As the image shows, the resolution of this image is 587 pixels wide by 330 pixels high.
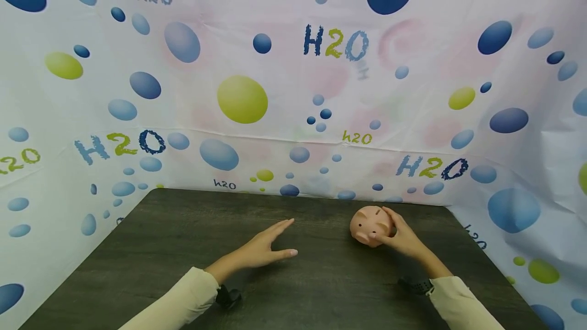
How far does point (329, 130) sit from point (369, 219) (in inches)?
10.77

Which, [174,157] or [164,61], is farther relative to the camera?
[174,157]

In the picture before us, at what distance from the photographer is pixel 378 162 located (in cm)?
62.8

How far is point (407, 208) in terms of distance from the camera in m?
0.732

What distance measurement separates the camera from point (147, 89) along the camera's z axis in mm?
528

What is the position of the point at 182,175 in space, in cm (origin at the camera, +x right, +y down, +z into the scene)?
(-37.4, 4.2, 72.1)

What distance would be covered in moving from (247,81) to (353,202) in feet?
1.730

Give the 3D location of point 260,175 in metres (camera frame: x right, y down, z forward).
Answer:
(-0.107, 0.038, 0.692)

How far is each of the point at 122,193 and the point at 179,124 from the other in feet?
1.079

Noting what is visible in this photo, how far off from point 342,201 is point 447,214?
1.114ft

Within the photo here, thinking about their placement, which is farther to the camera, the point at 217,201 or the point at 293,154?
the point at 217,201

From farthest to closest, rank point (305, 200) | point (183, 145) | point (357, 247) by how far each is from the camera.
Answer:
point (305, 200) → point (183, 145) → point (357, 247)

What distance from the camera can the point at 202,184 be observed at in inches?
29.33

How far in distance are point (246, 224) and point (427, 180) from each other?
56.5 cm

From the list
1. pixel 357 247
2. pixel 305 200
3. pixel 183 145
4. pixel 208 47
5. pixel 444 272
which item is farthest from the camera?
pixel 305 200

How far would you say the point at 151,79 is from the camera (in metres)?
0.517

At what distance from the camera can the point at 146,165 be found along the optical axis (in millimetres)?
662

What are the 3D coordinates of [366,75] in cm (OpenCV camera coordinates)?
(16.2, -22.2, 48.4)

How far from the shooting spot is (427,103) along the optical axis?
0.515 meters

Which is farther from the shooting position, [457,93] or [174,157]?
[174,157]

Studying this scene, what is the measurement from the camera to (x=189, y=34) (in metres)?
0.438

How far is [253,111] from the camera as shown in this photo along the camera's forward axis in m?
0.542

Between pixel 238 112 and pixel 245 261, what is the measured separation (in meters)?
0.378
